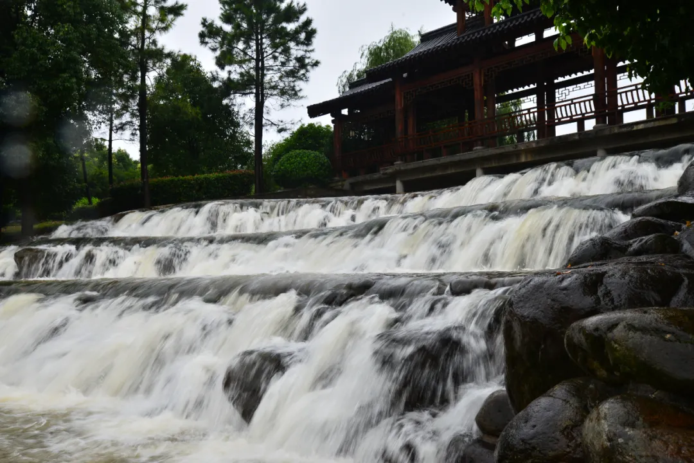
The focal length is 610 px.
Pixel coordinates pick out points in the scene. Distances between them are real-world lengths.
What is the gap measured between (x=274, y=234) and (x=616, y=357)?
807cm

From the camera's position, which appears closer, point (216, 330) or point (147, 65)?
point (216, 330)

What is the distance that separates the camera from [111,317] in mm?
6863

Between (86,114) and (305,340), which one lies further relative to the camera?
(86,114)

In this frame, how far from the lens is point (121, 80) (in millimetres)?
23562

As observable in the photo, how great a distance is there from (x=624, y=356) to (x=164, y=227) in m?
14.0

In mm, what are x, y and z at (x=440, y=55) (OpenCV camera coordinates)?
(2733, -5138, 17781)

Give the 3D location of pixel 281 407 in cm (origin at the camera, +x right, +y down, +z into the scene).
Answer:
(-47, 124, 430)

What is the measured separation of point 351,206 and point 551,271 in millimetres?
9850

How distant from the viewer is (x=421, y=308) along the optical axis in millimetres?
4711

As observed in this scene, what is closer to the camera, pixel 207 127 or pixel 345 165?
pixel 345 165

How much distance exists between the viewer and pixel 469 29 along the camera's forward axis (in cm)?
2134

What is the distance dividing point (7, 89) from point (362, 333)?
18354mm

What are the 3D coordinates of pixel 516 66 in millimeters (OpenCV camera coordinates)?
(4828, -4700, 17344)

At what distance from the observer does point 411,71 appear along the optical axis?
2023 cm

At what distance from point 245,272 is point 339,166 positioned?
14.1m

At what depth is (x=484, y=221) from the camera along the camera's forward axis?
7758 millimetres

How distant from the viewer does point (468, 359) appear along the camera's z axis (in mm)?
3881

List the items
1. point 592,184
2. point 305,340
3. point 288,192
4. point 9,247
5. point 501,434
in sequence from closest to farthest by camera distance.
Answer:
point 501,434
point 305,340
point 592,184
point 9,247
point 288,192

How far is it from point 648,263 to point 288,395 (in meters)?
2.52

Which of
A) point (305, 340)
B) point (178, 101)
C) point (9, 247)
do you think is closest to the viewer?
point (305, 340)

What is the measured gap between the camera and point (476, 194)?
11.4 meters

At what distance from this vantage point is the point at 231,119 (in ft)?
106
